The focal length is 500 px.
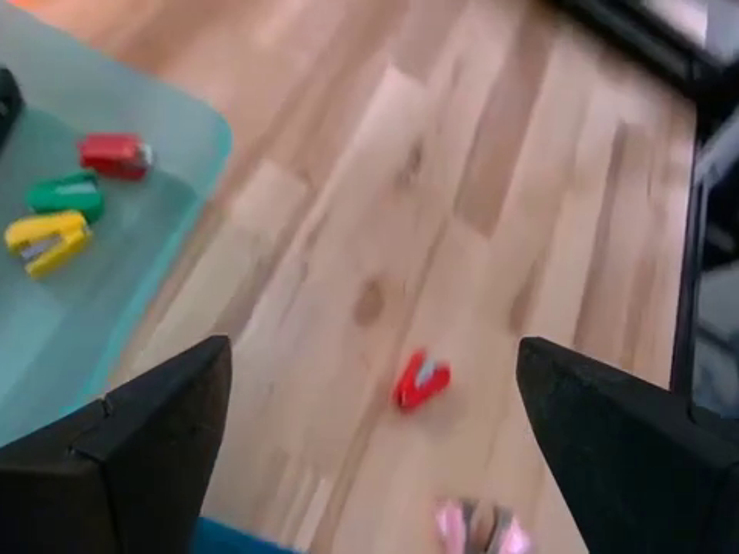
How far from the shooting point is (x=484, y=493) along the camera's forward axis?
323 mm

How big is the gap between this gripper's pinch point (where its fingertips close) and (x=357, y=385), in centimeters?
21.0

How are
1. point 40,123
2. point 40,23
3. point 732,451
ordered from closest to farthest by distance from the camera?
point 732,451
point 40,23
point 40,123

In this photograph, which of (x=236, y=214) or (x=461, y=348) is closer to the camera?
(x=236, y=214)

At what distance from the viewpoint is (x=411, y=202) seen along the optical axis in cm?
38.2

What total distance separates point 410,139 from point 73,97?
0.790 ft

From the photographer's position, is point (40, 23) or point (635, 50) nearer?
point (40, 23)

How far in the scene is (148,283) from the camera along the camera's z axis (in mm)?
283

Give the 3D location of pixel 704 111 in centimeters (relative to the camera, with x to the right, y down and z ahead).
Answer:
(37.6, -18.7, 59.2)

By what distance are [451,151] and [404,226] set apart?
0.092 meters

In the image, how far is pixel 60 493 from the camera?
0.156 feet

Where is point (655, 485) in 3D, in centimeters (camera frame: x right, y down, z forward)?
(3.9, 2.9, 7.1)

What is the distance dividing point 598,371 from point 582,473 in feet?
0.057

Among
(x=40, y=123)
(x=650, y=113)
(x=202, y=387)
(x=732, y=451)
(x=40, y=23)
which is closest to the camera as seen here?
(x=732, y=451)

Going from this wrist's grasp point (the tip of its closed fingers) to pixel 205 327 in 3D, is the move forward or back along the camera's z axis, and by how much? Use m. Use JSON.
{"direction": "forward", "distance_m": 0.178}

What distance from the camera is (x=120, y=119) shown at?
28.8cm

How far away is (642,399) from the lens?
0.079 meters

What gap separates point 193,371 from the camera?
8.3 cm

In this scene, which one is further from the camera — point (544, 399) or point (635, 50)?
point (635, 50)

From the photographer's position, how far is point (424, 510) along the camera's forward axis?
0.998 feet

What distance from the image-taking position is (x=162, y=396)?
7.3cm

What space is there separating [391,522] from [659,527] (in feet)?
0.821

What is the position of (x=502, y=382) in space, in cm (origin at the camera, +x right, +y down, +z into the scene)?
(9.2, 7.4, 35.7)

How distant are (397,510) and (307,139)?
0.257 metres

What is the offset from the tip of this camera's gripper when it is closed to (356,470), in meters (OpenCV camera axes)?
(-0.009, 0.095, 0.186)

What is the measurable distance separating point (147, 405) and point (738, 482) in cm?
7.4

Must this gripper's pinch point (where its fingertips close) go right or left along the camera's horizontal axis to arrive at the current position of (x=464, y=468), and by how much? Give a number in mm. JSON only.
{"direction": "right", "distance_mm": 59}
